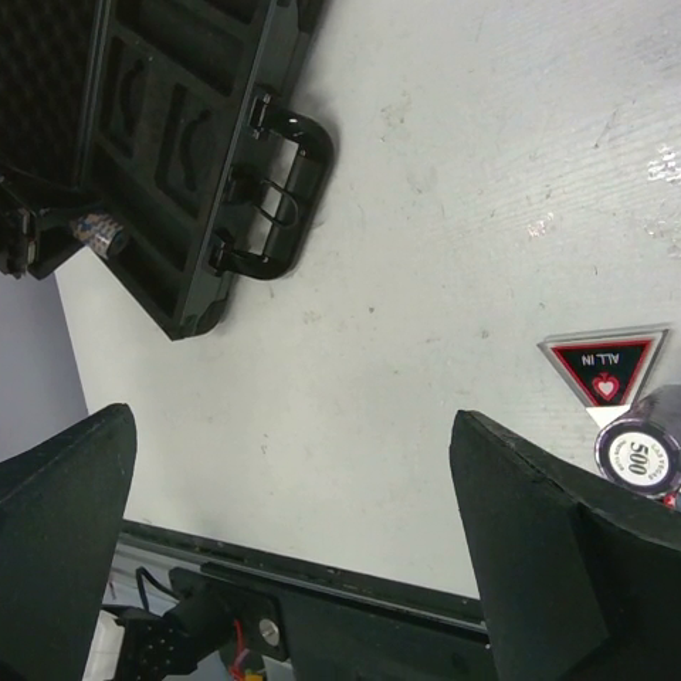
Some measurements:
Estimate the distance from the camera to the triangular token located at (602, 361).
(1) 1233 millimeters (2) 656 millimeters (3) 2318 millimeters (4) 349 millimeters
(4)
Is the dark cylinder located at (651, 446) inside 400 millimeters of the manipulator's finger tips?
(1) Yes (2) No
(1)
I need to line up with the triangular token located at (602, 361). How far sideways?
(1) left 173 millimeters (2) right 173 millimeters
(2)
